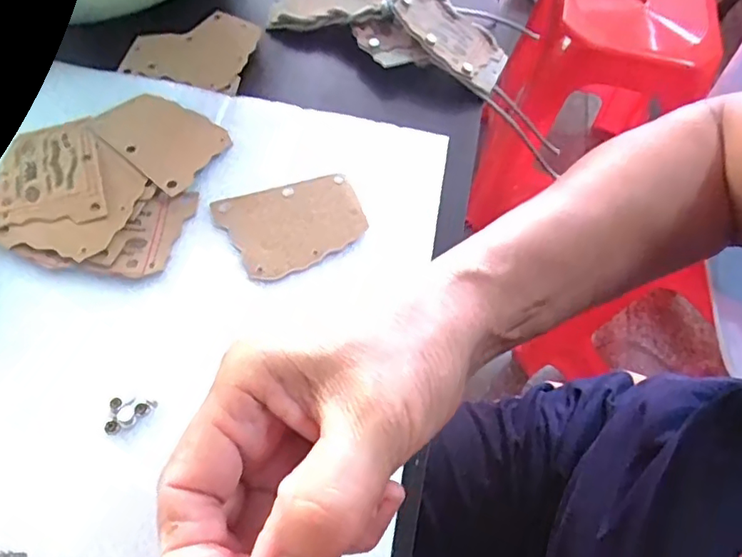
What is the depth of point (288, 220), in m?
0.29
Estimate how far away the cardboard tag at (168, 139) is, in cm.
32.1
